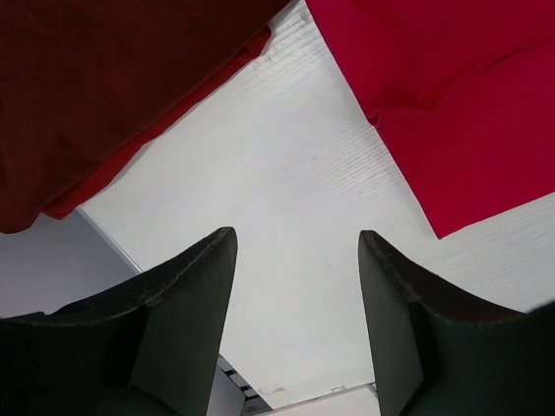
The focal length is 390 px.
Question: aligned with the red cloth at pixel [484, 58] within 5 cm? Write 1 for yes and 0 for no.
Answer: 0

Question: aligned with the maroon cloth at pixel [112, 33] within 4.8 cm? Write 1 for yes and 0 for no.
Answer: 0

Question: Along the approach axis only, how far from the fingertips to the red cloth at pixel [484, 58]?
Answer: 14 cm

